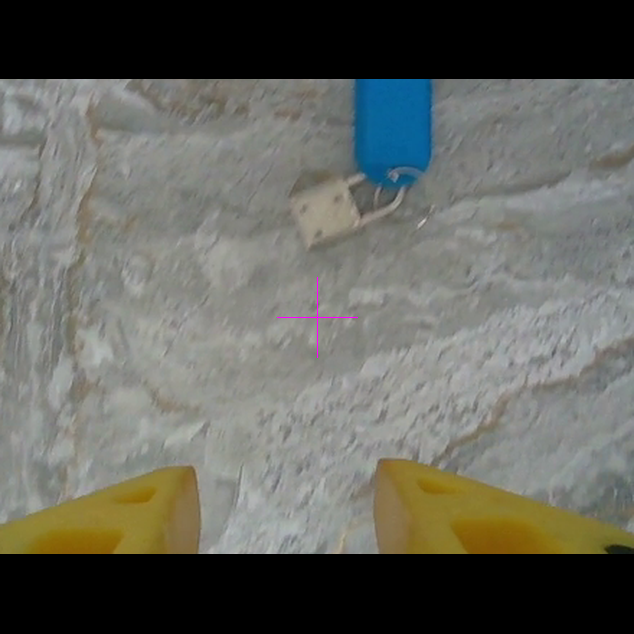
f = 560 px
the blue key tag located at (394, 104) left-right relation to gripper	right
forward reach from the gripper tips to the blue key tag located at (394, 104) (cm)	9.9
